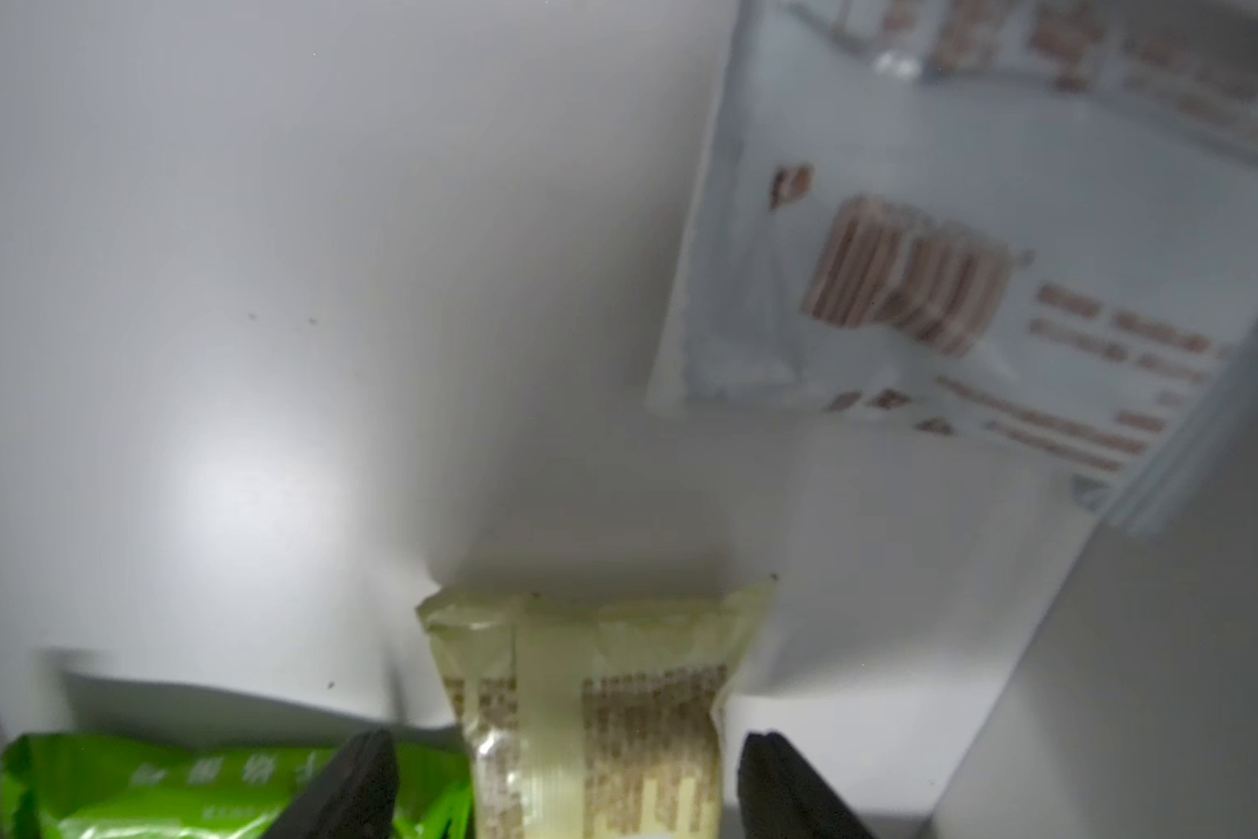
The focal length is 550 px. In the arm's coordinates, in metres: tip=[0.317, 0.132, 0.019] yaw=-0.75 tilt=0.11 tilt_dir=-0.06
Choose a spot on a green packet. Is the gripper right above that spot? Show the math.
Green packet: pixel (155, 809)
Spot straight below the gripper: (578, 760)
Error right in the picture: about -0.068 m
Error up in the picture: about 0.000 m
Picture right, in the arm's axes = (cos(yaw), sin(yaw)) = (cos(-0.75), sin(-0.75)) = (0.732, -0.682)
Picture up, in the arm's axes = (-sin(yaw), cos(yaw)) = (0.682, 0.732)
Move = error right * picture right + error up * picture up = -0.068 * (0.732, -0.682) + 0.000 * (0.682, 0.732) = (-0.050, 0.046) m
Goal = tip + move = (0.317, 0.132) + (-0.050, 0.046) = (0.267, 0.178) m
Distance to move = sqrt((-0.050)^2 + 0.046^2) = 0.068 m
Lined up (within 0.02 m)? 0.068 >= 0.02, so no
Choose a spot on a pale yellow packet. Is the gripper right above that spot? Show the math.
Pale yellow packet: pixel (604, 644)
Spot straight below the gripper: (578, 760)
Error right in the picture: about 0.003 m
Error up in the picture: about 0.027 m
Picture right, in the arm's axes = (cos(yaw), sin(yaw)) = (cos(-0.75), sin(-0.75)) = (0.732, -0.682)
Picture up, in the arm's axes = (-sin(yaw), cos(yaw)) = (0.682, 0.732)
Move = error right * picture right + error up * picture up = 0.003 * (0.732, -0.682) + 0.027 * (0.682, 0.732) = (0.021, 0.018) m
Goal = tip + move = (0.317, 0.132) + (0.021, 0.018) = (0.338, 0.150) m
Distance to move = sqrt(0.021^2 + 0.018^2) = 0.028 m
Lined up (within 0.02 m)? 0.028 >= 0.02, so no
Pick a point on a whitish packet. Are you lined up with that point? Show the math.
Whitish packet: pixel (958, 265)
Spot straight below the gripper: (578, 760)
Error right in the picture: about 0.041 m
Error up in the picture: about 0.078 m
Picture right, in the arm's axes = (cos(yaw), sin(yaw)) = (cos(-0.75), sin(-0.75)) = (0.732, -0.682)
Picture up, in the arm's axes = (-sin(yaw), cos(yaw)) = (0.682, 0.732)
Move = error right * picture right + error up * picture up = 0.041 * (0.732, -0.682) + 0.078 * (0.682, 0.732) = (0.083, 0.029) m
Goal = tip + move = (0.317, 0.132) + (0.083, 0.029) = (0.400, 0.161) m
Distance to move = sqrt(0.083^2 + 0.029^2) = 0.088 m
Lined up (within 0.02 m)? 0.088 >= 0.02, so no
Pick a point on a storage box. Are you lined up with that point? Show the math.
Storage box: pixel (237, 309)
Spot straight below the gripper: (578, 760)
Error right in the picture: about -0.043 m
Error up in the picture: about 0.072 m
Picture right, in the arm's axes = (cos(yaw), sin(yaw)) = (cos(-0.75), sin(-0.75)) = (0.732, -0.682)
Picture up, in the arm's axes = (-sin(yaw), cos(yaw)) = (0.682, 0.732)
Move = error right * picture right + error up * picture up = -0.043 * (0.732, -0.682) + 0.072 * (0.682, 0.732) = (0.018, 0.082) m
Goal = tip + move = (0.317, 0.132) + (0.018, 0.082) = (0.335, 0.214) m
Distance to move = sqrt(0.018^2 + 0.082^2) = 0.084 m
Lined up (within 0.02 m)? 0.084 >= 0.02, so no
